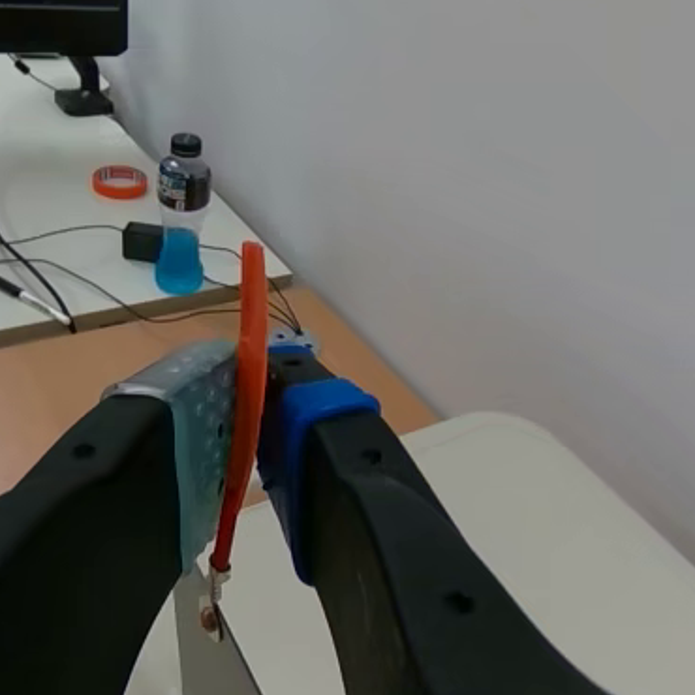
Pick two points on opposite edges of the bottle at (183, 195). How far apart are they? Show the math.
Real size ≈ 22.9 cm
Edge pixels: (182, 294), (185, 134)
Size in pixels = √((185 - 182)² + (294 - 134)²) = 160 px
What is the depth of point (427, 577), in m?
0.069
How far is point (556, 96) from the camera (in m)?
0.696
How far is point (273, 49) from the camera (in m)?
1.073
